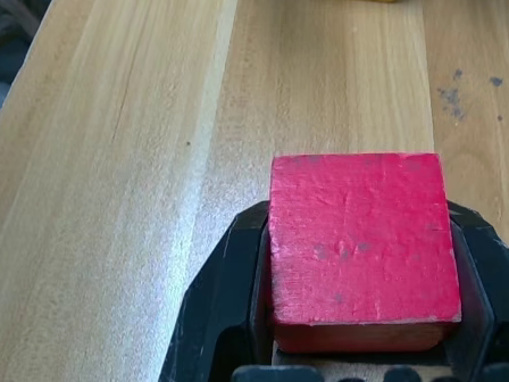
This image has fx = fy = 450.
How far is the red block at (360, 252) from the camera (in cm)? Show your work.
Actual size: about 4.2 cm
Edge pixels: (271, 255), (452, 250)
Apparent size = sqrt((452 - 271)^2 + (255 - 250)^2) = 181 px
Depth = focal length * actual size / apparent size = 450 * 4.2 / 181 = 10.4 cm
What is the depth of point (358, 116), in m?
0.164
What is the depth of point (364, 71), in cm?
17.4
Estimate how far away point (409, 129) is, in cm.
16.0
